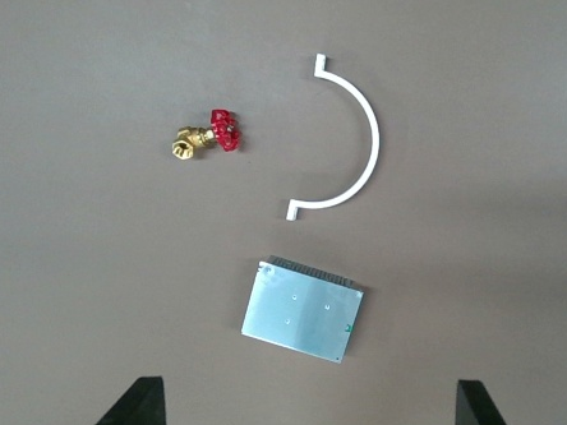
lateral delta fingertips to the grey metal box seen at (303, 313) -> 3.7 centimetres to the left
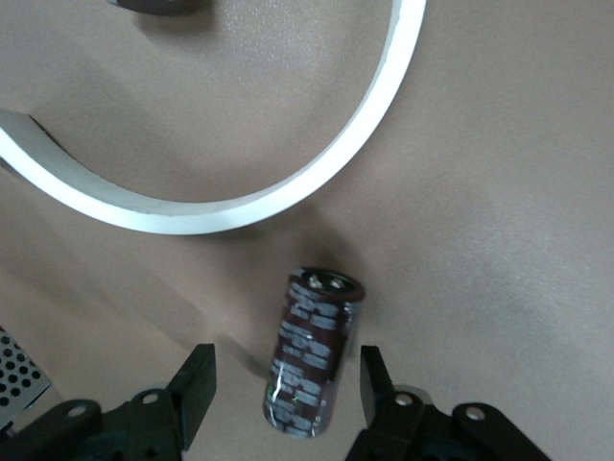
lateral delta fingertips to the white curved strip seen at (289, 187) -> 0.3 centimetres to the right
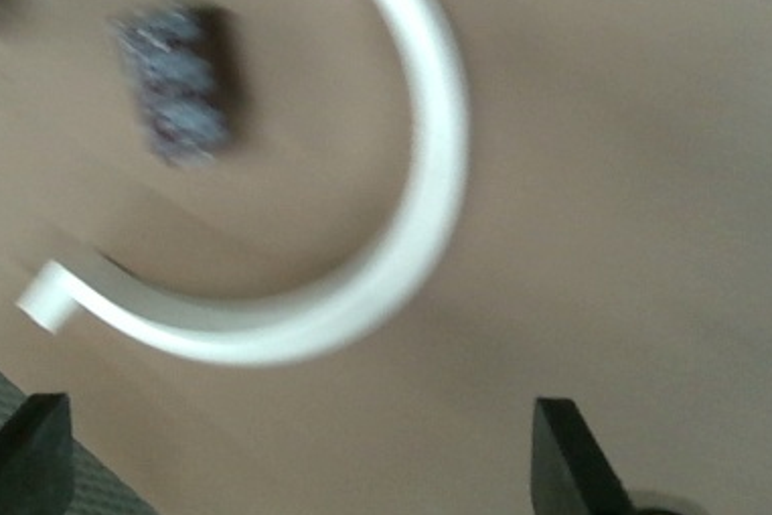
lateral delta fingertips to the white curved bracket seen at (440, 155) -> 3.8 centimetres to the right
